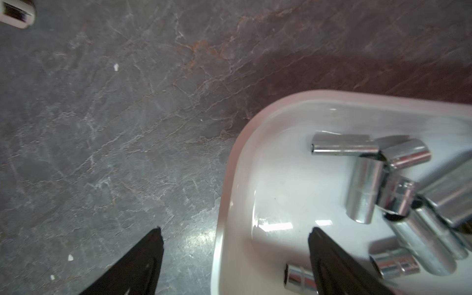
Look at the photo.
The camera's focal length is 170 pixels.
> How far vertically does the small socket near (297, 277) sit from the gripper's forward line, in the gripper's own frame?
down: 9.0 centimetres
> Is the small socket near (297, 277) to your left, gripper-wise? (yes/no)
no
> Looking at this photo, what's the depth of the small socket near (297, 277)?
approximately 15.9 centimetres
